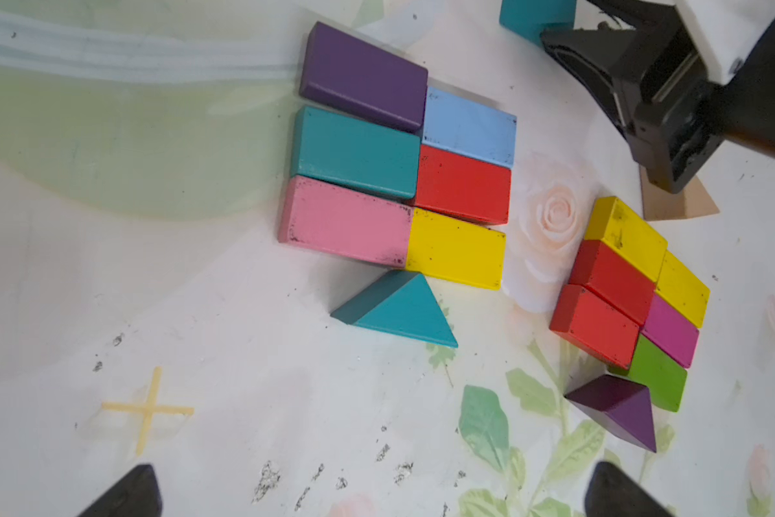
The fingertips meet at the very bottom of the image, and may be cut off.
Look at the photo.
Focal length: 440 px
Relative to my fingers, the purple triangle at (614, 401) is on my right.
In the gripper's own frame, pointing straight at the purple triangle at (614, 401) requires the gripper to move down.
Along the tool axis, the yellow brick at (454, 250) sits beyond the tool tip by 13.6 cm.
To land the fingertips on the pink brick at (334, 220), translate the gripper 2.0 cm to the left, 0.9 cm up and 11.7 cm forward.
